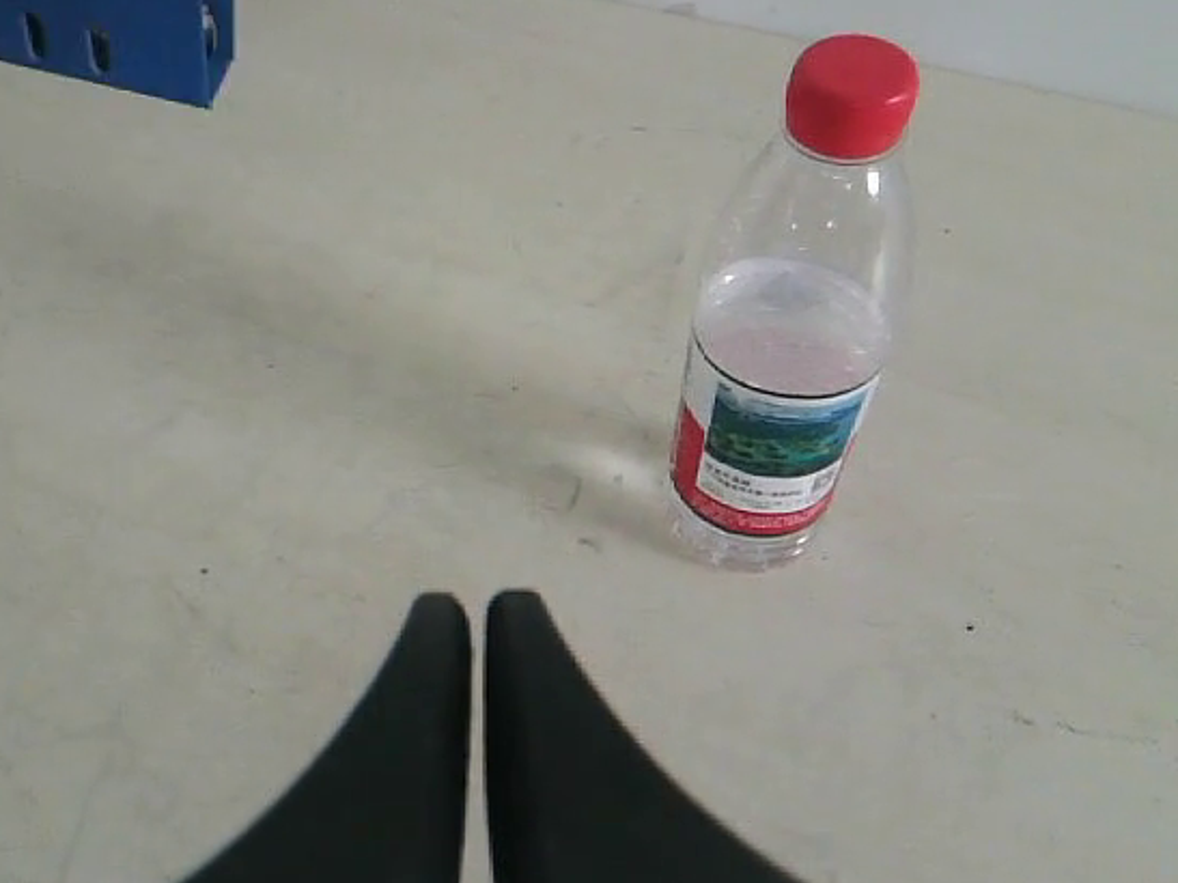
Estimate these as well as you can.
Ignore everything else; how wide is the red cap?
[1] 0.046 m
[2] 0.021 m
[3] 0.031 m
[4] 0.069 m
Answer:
3
